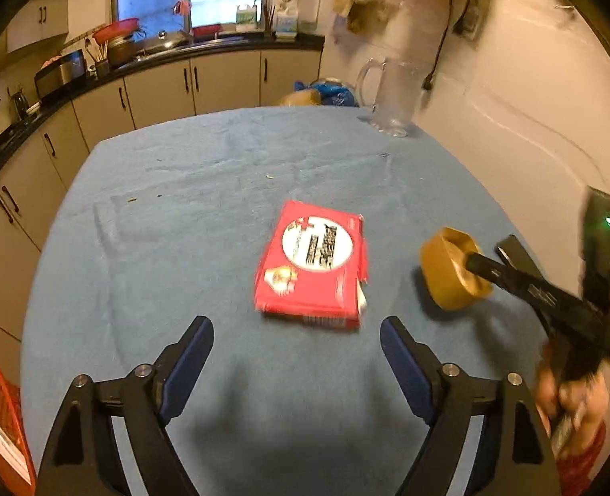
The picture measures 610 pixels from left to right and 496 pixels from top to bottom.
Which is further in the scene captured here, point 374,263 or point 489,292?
point 374,263

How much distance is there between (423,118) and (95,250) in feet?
2.671

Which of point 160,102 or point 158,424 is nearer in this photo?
point 158,424

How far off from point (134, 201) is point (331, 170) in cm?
25.1

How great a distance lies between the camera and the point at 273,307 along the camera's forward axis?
16.1 cm

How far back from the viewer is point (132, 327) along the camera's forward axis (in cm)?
15.4

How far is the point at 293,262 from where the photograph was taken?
183 millimetres

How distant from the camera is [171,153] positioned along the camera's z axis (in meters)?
0.304

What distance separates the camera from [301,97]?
73.7 cm

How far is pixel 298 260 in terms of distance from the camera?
7.24 inches

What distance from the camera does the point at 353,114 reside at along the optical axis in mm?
461

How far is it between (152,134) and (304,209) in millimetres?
342

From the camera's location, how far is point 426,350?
0.080 metres

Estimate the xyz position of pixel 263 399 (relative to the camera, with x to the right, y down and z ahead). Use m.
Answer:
(-0.027, 0.101, 0.140)

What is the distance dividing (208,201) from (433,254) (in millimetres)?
225

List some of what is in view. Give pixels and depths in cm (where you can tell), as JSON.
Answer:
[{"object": "glass jug", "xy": [391, 98]}, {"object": "gold cup", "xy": [451, 274], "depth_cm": 15.6}, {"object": "blue tablecloth", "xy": [203, 194], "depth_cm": 25.4}, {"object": "red box", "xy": [315, 266], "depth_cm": 18.2}]

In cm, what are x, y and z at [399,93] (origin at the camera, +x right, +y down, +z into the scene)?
(17.7, -28.6, 36.4)

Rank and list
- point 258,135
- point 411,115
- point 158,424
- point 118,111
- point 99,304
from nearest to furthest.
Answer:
point 158,424 → point 99,304 → point 258,135 → point 411,115 → point 118,111
